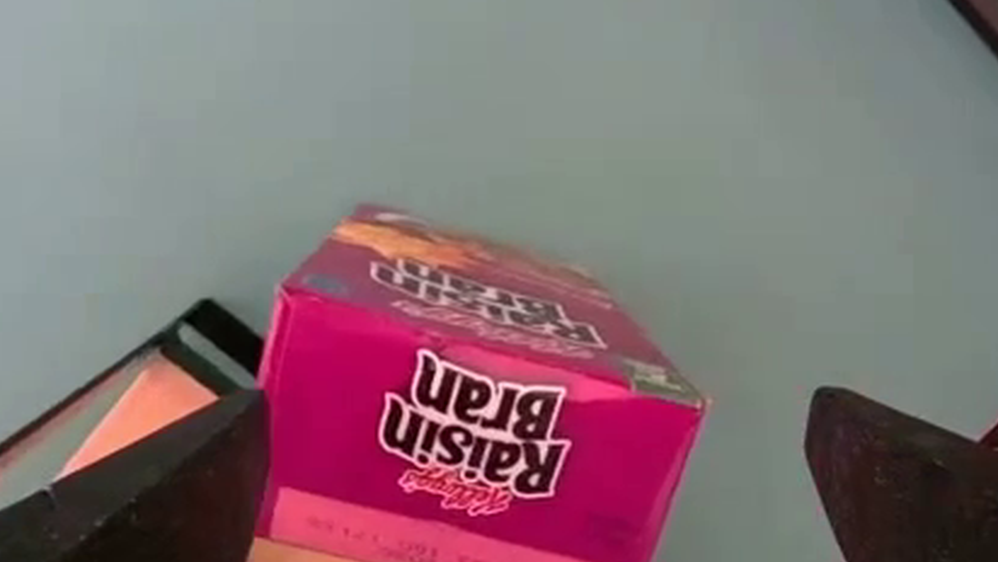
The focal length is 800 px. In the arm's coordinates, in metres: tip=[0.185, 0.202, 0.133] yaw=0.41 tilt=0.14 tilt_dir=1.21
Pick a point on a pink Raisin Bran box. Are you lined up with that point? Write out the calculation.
Pink Raisin Bran box: at (483, 444)
Spot straight below the gripper: (540, 390)
Gap right in the image ≈ -0.009 m
Gap up in the image ≈ -0.009 m
Image right, in the arm's axes = (cos(yaw), sin(yaw)) = (cos(0.41), sin(0.41)) = (0.917, 0.399)
Image up, in the arm's axes = (-sin(yaw), cos(yaw)) = (-0.399, 0.917)
Move = gap right × image right + gap up × image up = -0.009 × (0.917, 0.399) + (-0.009) × (-0.399, 0.917) = (-0.005, -0.012) m
Target = tip + move = (0.185, 0.202) + (-0.005, -0.012) = (0.180, 0.190) m
Length of the move = √((-0.005)² + (-0.012)²) = 0.013 m
Lined up (within 0.02 m)? 0.013 < 0.02, so yes
